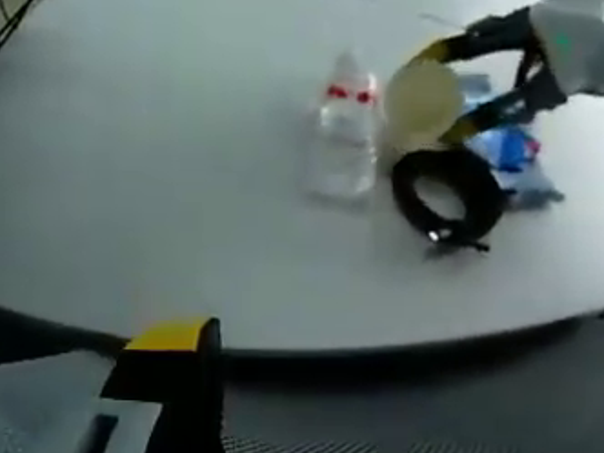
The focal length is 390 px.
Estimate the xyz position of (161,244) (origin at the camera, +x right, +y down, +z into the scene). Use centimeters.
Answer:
(-10.5, 1.6, 27.3)

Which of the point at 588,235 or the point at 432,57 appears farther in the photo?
the point at 588,235

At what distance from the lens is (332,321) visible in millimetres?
267

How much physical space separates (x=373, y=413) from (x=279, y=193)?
184 mm

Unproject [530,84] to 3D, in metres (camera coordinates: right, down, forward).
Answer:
(0.188, -0.117, 0.266)

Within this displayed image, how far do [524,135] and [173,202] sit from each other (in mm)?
404

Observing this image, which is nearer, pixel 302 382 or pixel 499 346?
pixel 302 382

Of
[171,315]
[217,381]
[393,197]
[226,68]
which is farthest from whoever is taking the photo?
[226,68]

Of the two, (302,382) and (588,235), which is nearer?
(302,382)

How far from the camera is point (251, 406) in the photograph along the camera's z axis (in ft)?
0.746

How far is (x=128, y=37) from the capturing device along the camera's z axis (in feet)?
1.282

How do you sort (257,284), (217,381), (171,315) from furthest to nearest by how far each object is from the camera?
(257,284)
(171,315)
(217,381)

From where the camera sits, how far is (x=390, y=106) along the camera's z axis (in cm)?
32.3

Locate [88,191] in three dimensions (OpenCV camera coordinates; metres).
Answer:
(-0.177, -0.018, 0.280)

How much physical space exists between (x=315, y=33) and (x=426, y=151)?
237 mm

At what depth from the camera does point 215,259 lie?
27.7 centimetres

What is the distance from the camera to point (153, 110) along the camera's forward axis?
0.339m

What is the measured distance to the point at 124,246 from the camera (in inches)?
10.43

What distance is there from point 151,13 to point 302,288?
397mm

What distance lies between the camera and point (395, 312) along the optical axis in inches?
10.99

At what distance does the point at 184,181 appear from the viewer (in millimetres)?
307

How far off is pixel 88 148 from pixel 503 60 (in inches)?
25.87

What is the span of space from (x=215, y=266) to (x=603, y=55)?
0.309 metres
